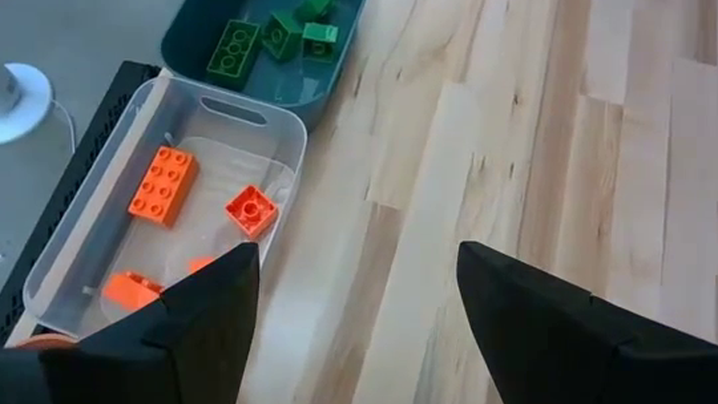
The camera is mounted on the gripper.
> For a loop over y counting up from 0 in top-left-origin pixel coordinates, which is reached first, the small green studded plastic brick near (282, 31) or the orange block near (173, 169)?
the small green studded plastic brick
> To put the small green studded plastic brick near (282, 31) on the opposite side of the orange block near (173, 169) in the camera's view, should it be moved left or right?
left
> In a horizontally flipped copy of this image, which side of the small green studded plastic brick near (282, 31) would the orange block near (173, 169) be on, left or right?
right
